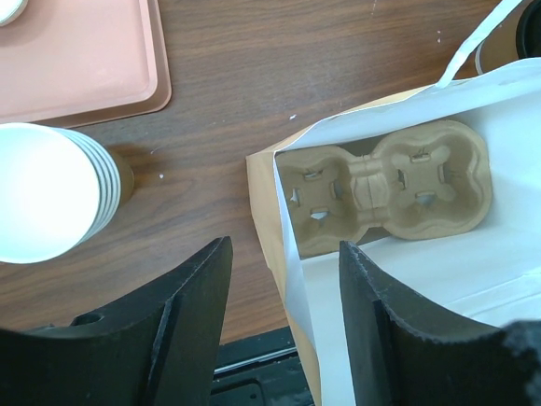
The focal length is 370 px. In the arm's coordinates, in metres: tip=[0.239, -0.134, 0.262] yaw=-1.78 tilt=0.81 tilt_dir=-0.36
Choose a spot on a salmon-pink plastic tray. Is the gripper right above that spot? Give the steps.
Salmon-pink plastic tray: pixel (84, 61)
Where the gripper would land: (256, 196)
Error right in the picture ≈ -0.161 m
Error up in the picture ≈ 0.129 m
Picture right, in the arm's axes = (cos(yaw), sin(yaw)) = (cos(-1.78), sin(-1.78)) = (-0.208, -0.978)
Picture up, in the arm's axes = (-sin(yaw), cos(yaw)) = (0.978, -0.208)
Move = error right × picture right + error up × picture up = -0.161 × (-0.208, -0.978) + 0.129 × (0.978, -0.208) = (0.160, 0.131) m
Goal = tip + move = (0.239, -0.134) + (0.160, 0.131) = (0.399, -0.003) m
Length of the move = √(0.160² + 0.131²) = 0.207 m
Lined up (within 0.02 m)? 0.207 ≥ 0.02, so no
